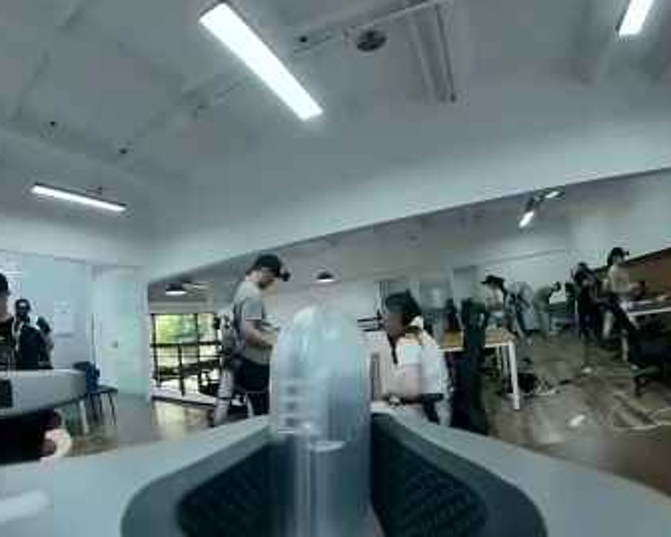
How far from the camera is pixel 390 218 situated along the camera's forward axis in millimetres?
3176

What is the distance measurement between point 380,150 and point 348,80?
2.757 feet

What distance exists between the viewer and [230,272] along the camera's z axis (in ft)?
17.371

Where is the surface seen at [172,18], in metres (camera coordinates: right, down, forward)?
(-1.383, -2.111, 1.958)

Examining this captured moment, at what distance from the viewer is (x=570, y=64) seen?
2.397 m

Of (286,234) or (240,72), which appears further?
(286,234)

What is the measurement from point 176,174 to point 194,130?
1.229 metres

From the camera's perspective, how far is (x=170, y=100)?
2.921 m

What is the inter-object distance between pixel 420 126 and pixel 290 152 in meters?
1.678

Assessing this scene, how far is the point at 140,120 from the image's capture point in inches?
122.05

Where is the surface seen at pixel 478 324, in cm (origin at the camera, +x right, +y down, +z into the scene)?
(83.4, 32.7, 165.1)

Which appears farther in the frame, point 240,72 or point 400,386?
point 240,72

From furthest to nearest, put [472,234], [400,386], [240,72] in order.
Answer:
[472,234]
[240,72]
[400,386]

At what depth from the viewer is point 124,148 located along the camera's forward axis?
3.541 meters

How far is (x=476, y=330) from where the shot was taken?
5.403ft

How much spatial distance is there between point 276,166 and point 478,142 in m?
2.492

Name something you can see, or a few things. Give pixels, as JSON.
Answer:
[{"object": "clear plastic bottle", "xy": [318, 410]}]

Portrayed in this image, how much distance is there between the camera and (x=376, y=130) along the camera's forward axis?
3330 mm
